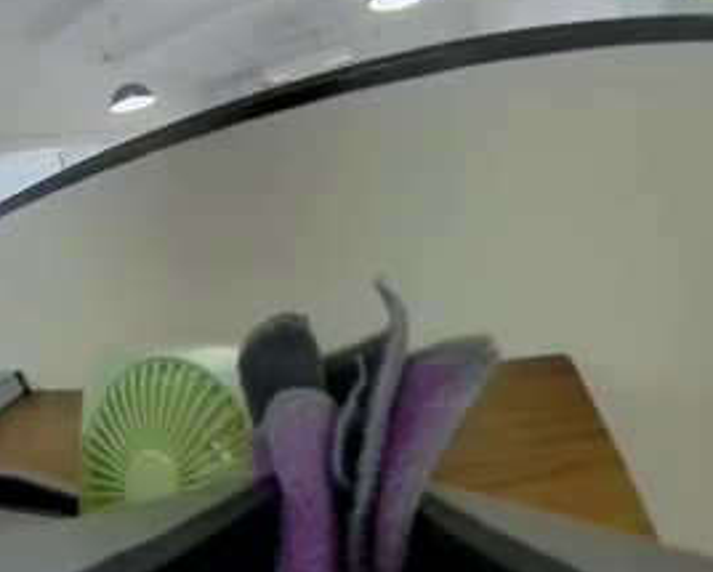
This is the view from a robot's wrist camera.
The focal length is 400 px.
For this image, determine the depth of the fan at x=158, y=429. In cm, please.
16.0 cm.
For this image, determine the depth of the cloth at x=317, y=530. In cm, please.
8.2 cm.
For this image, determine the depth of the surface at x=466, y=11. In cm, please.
504.5 cm.
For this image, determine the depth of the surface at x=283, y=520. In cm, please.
8.8 cm.
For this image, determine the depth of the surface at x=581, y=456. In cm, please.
23.0 cm.
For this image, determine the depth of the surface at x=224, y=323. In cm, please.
39.6 cm.
